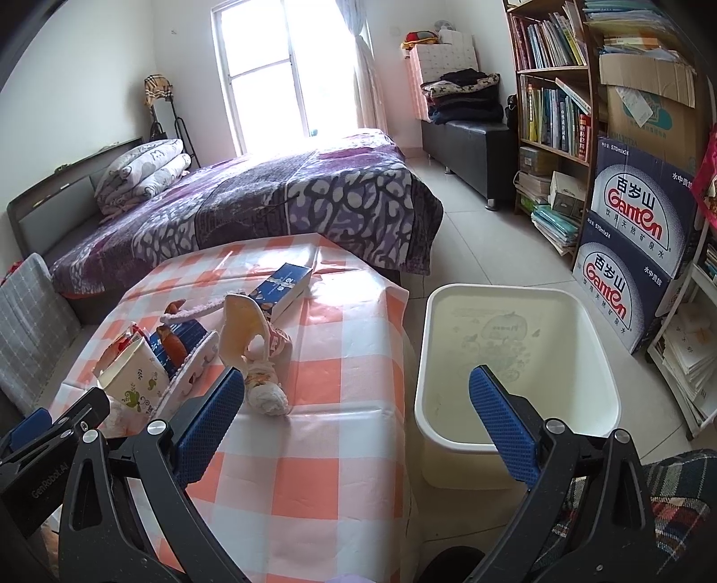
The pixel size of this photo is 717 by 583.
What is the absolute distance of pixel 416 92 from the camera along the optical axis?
1.778 meters

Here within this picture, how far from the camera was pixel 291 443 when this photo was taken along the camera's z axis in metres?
0.213

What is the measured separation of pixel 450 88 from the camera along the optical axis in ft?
4.282

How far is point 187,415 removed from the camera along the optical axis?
0.231ft

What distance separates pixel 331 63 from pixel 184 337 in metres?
2.644

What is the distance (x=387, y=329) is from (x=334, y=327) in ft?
0.207

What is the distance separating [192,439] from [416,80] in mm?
2378

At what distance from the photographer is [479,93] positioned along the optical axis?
131.1cm

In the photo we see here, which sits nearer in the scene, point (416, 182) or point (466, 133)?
point (416, 182)

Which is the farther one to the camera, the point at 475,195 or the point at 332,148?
the point at 475,195

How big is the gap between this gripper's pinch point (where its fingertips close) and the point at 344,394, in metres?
0.135

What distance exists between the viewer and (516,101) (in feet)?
2.619

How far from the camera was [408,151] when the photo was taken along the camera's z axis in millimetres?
2259

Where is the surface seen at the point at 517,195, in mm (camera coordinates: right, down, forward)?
(714, -438, 1043)

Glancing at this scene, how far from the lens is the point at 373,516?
6.14 inches

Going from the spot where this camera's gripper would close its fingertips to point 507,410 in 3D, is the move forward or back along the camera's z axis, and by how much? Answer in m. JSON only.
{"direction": "back", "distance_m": 0.055}

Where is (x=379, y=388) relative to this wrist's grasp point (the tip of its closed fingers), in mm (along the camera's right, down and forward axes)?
(18, 54, 123)

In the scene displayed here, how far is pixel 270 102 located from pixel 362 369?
2.753m

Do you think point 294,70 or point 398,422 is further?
point 294,70

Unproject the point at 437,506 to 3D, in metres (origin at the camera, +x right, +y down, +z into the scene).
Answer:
(0.126, 0.343, 0.335)

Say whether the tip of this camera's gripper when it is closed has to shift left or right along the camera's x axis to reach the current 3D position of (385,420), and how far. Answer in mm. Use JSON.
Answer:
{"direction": "right", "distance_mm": 23}

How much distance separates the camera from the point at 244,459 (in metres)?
0.201

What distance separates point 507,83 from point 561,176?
96.1 centimetres

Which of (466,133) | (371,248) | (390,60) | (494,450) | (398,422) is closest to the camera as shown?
(494,450)

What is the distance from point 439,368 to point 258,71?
2.866m

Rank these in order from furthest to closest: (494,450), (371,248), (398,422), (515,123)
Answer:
(515,123) > (371,248) > (398,422) > (494,450)

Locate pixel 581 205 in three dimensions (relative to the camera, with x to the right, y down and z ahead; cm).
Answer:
(71.8, -28.3, 64.2)
